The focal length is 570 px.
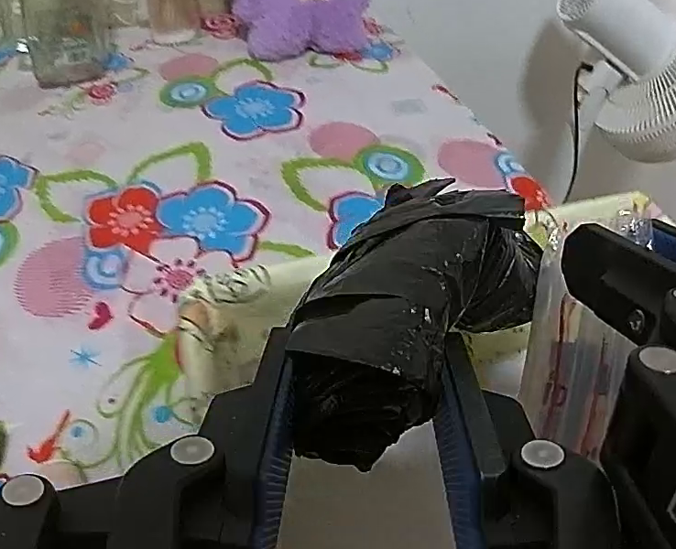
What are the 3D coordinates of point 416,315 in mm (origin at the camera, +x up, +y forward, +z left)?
(-8, 103, -14)

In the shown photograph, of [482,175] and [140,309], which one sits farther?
[482,175]

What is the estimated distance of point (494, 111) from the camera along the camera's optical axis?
836mm

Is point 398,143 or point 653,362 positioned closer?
point 653,362

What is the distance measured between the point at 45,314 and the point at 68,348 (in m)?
0.03

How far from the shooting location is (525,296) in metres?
0.13

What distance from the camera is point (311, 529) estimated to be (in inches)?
8.29

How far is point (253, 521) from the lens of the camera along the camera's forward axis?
7.2 cm

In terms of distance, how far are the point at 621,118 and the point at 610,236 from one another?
25.81 inches

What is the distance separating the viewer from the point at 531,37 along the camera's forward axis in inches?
29.77

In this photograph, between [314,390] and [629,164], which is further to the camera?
[629,164]

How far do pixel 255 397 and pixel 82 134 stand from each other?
39.0 centimetres

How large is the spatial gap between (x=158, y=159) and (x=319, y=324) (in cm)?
32.1

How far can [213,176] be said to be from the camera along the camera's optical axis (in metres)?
0.38

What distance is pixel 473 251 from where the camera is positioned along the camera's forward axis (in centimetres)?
11.7

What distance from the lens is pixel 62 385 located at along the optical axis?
254mm

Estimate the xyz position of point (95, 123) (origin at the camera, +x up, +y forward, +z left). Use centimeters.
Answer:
(11.9, 42.2, 20.1)

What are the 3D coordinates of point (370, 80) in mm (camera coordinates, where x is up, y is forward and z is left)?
(174, 487, -29)

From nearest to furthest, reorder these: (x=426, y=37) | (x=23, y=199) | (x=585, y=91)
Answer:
(x=23, y=199) < (x=585, y=91) < (x=426, y=37)

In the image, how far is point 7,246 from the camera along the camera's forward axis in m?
0.32

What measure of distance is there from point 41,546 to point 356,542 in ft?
0.55

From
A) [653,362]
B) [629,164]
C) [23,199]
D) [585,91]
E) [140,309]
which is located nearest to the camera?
[653,362]

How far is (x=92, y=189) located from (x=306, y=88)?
20.9 centimetres
